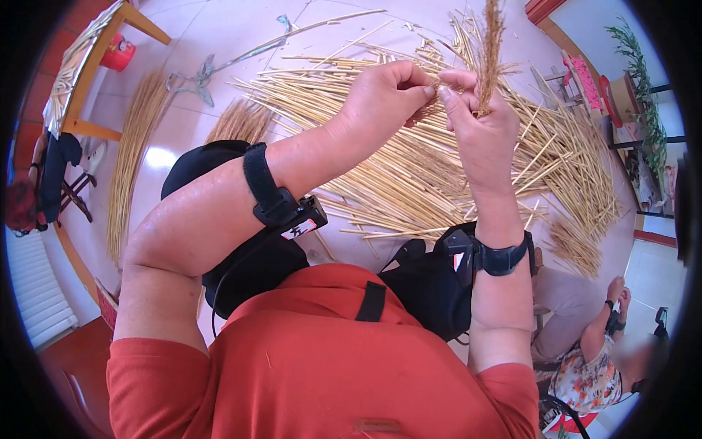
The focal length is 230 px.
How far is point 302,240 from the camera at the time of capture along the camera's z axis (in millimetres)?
659

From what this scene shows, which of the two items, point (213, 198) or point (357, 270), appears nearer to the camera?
point (213, 198)

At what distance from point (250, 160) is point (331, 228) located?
0.481 m

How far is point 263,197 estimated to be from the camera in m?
0.175

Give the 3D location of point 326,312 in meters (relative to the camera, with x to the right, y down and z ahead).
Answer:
(-0.030, 0.114, 0.257)

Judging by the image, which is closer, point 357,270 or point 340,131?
point 340,131

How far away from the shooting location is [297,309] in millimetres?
248

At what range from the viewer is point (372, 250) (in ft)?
2.172

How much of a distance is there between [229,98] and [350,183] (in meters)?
0.494

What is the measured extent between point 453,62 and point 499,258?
0.725m

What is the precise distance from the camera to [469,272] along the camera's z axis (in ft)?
0.809

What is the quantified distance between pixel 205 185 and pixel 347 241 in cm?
52.0

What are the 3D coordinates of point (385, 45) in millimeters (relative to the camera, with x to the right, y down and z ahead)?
(116, -575, 578)

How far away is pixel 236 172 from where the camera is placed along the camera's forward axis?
0.167m

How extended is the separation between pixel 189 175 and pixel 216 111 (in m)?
0.554

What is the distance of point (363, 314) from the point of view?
272 mm

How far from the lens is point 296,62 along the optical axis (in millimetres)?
582

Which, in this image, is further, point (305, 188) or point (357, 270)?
point (357, 270)

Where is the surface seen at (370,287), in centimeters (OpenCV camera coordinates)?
(3.0, 10.3, 32.9)

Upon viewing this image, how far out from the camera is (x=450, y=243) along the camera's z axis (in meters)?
0.241

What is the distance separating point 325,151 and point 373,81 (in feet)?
0.243
